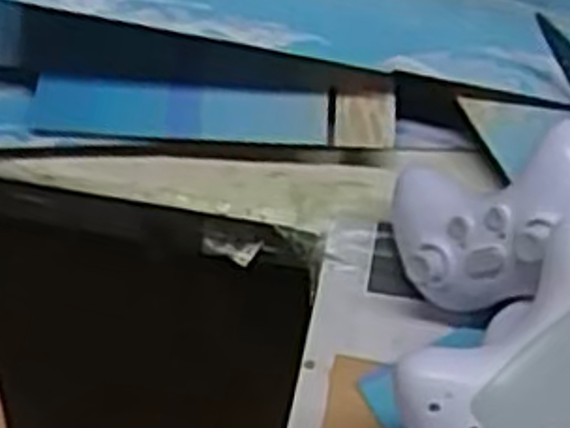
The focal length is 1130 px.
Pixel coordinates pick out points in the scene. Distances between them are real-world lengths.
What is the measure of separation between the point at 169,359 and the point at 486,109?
367mm

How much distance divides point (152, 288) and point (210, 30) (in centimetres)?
33.4

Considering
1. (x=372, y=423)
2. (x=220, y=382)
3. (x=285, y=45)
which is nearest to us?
(x=372, y=423)

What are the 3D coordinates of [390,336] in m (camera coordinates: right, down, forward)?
(0.051, 0.059, 0.540)

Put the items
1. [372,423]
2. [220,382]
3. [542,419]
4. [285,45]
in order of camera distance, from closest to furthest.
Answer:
[542,419], [372,423], [285,45], [220,382]

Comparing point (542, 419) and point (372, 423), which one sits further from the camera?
point (372, 423)

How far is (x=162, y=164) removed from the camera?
1.953 ft

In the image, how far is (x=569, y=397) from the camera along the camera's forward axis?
43.0cm

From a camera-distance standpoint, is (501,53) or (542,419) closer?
(542,419)

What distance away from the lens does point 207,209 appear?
584mm

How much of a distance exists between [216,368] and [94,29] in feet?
1.112

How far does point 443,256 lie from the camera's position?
1.688ft

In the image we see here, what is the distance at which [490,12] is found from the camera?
59.5 centimetres

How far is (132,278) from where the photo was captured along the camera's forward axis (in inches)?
33.58

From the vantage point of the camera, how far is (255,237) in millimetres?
584

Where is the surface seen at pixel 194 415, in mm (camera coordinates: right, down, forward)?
(-69, 154, 864)

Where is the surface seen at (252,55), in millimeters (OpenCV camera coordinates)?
(-16, -81, 580)

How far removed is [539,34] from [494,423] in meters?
0.246

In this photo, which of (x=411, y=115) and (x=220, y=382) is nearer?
(x=411, y=115)

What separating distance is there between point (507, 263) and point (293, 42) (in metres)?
0.162

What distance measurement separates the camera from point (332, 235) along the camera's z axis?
0.569 meters

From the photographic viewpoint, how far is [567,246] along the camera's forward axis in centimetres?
44.7

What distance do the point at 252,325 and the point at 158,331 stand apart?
74mm
